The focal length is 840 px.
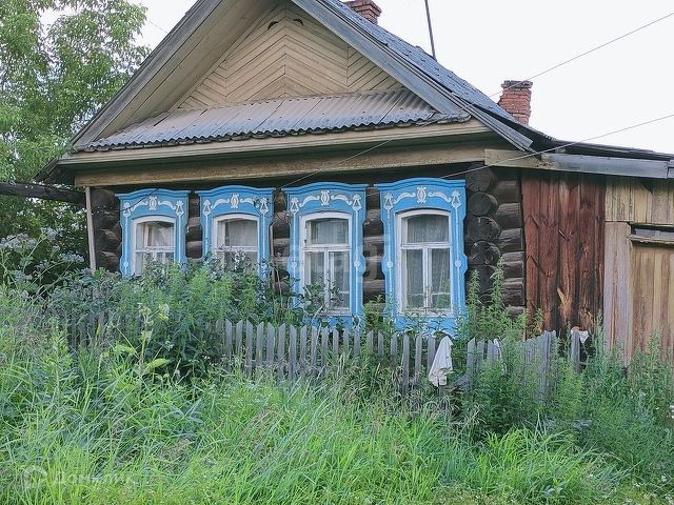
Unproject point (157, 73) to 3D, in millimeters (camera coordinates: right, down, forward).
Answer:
(-2598, -2598, 12133)

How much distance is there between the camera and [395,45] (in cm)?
1170

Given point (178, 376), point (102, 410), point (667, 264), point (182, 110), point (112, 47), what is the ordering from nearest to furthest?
point (102, 410), point (178, 376), point (667, 264), point (182, 110), point (112, 47)

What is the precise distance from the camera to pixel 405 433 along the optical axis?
5992 millimetres

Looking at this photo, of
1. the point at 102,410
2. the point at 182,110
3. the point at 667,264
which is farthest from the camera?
the point at 182,110

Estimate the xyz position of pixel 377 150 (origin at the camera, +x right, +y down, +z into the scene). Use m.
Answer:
(0.51, -1.27, 10.48)

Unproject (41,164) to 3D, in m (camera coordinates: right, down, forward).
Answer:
(-5.44, -1.62, 15.45)

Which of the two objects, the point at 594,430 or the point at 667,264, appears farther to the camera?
the point at 667,264

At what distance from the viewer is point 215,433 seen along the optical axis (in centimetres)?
557

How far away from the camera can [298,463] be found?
16.9 feet

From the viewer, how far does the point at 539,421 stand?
670cm

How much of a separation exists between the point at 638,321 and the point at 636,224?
1210 millimetres

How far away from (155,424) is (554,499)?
2742 millimetres

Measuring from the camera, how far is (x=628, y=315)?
10.2 metres

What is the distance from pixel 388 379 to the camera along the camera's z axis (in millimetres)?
7121

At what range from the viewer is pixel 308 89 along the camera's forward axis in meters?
11.9

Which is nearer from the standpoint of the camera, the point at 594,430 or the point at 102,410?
the point at 102,410

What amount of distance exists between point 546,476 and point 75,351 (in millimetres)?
3855

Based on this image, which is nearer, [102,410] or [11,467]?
[11,467]

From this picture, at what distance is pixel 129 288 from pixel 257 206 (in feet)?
11.9

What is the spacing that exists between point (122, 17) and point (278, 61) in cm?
699

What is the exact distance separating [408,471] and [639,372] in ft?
12.4

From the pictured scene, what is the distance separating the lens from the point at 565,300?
10.1 metres
